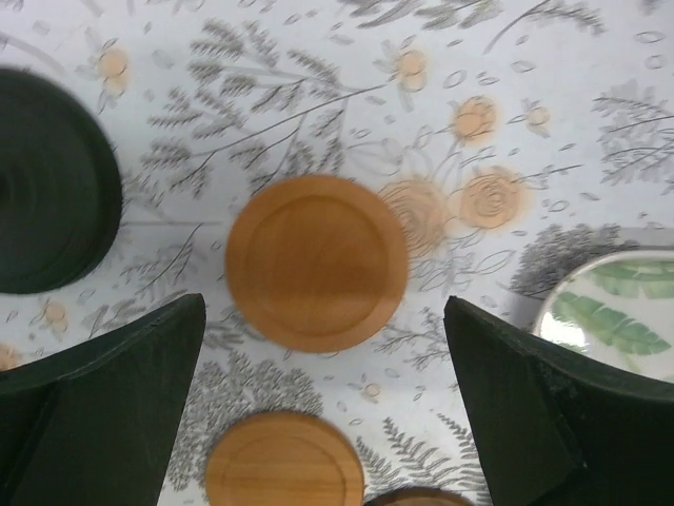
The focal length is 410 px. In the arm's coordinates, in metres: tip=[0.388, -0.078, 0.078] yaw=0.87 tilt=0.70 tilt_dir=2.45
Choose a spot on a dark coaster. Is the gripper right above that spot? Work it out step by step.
Dark coaster: pixel (59, 174)
Going straight down, the gripper lands at: (326, 273)
Offset right in the image ≈ -0.123 m
Offset up in the image ≈ 0.048 m
Image right, in the arm's axes = (cos(yaw), sin(yaw)) = (cos(0.87), sin(0.87)) = (0.645, 0.764)
Image up, in the arm's axes = (-sin(yaw), cos(yaw)) = (-0.764, 0.645)
Move = offset right · image right + offset up · image up = -0.123 · (0.645, 0.764) + 0.048 · (-0.764, 0.645) = (-0.116, -0.063) m
Goal = tip + move = (0.388, -0.078) + (-0.116, -0.063) = (0.272, -0.141) m
Distance to move = √((-0.116)² + (-0.063)²) = 0.132 m
Lined up (within 0.02 m)? 0.132 ≥ 0.02, so no
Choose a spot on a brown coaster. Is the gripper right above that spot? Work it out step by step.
Brown coaster: pixel (279, 459)
Going straight down, the gripper lands at: (326, 273)
Offset right in the image ≈ -0.025 m
Offset up in the image ≈ -0.105 m
Image right, in the arm's axes = (cos(yaw), sin(yaw)) = (cos(0.87), sin(0.87)) = (0.645, 0.764)
Image up, in the arm's axes = (-sin(yaw), cos(yaw)) = (-0.764, 0.645)
Move = offset right · image right + offset up · image up = -0.025 · (0.645, 0.764) + (-0.105) · (-0.764, 0.645) = (0.064, -0.087) m
Goal = tip + move = (0.388, -0.078) + (0.064, -0.087) = (0.452, -0.165) m
Distance to move = √(0.064² + (-0.087)²) = 0.108 m
Lined up (within 0.02 m)? 0.108 ≥ 0.02, so no
